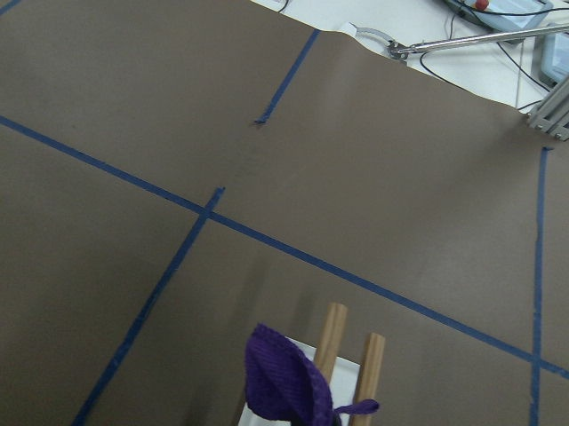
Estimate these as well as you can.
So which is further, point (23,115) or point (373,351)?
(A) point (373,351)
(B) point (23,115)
(B)
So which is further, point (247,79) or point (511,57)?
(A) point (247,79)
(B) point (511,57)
(B)
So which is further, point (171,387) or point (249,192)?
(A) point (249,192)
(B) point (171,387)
(A)
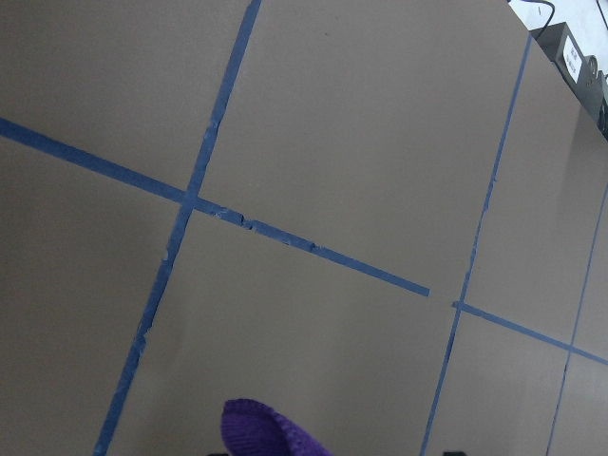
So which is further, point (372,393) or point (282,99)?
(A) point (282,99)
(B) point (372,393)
(B)
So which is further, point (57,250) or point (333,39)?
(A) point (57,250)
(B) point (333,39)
(B)
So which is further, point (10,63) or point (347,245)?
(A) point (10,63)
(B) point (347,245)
(B)
